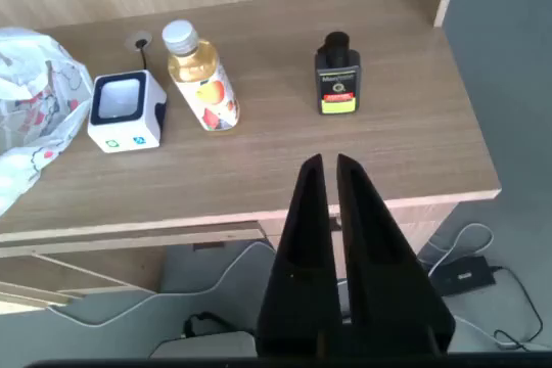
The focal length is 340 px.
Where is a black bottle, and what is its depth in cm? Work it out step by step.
Position in the image: (336, 59)
Opposite edges: (316, 74), (361, 71)
Size in pixels = sqrt((361 - 316)**2 + (74 - 71)**2) = 45 px
Physical size ~ 5.7 cm
Depth = focal length * physical size / size in pixels = 340 * 5.7 / 45 = 43.1 cm
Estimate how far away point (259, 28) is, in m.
0.641
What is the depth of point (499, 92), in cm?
142.5
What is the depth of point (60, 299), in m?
1.098
